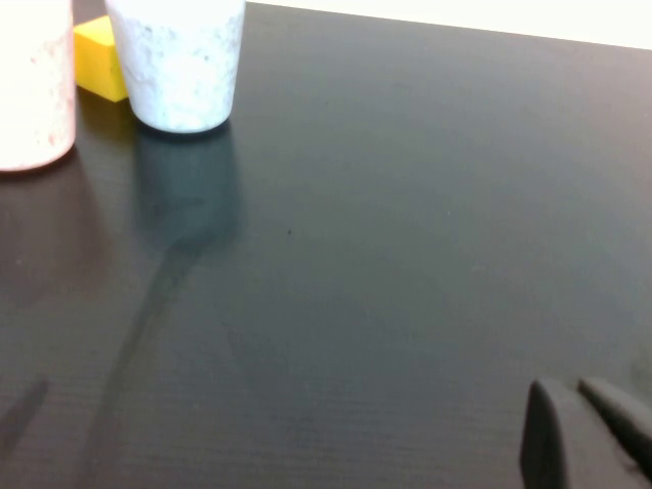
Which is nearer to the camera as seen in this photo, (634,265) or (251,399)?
(251,399)

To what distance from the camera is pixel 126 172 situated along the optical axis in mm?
340

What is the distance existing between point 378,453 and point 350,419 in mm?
17

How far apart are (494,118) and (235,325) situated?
263 millimetres

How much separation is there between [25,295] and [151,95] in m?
0.153

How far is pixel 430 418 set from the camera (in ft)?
0.797

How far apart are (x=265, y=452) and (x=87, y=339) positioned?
0.087 metres

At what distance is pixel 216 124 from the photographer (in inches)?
15.36

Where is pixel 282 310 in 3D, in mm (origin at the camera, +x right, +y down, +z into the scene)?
(-19, 29, 275)

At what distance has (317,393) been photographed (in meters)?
0.244

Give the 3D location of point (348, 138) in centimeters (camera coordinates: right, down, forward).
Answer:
(1.4, -6.7, 39.3)

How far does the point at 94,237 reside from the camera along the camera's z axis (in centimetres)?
29.6

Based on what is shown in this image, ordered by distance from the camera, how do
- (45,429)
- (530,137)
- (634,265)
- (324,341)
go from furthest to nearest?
(530,137), (634,265), (324,341), (45,429)

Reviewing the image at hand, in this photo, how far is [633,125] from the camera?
45.0 cm

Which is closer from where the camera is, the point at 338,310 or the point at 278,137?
the point at 338,310

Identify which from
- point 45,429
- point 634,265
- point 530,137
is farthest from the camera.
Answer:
point 530,137

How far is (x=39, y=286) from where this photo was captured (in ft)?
0.882

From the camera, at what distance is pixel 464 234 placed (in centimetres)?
33.3

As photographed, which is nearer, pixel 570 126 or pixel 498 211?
pixel 498 211

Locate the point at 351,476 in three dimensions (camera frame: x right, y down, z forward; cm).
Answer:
(0.9, 8.3, 22.1)

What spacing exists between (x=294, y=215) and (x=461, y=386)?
12.6 cm

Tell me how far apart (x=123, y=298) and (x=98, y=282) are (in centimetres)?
1.5

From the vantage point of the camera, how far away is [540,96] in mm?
469
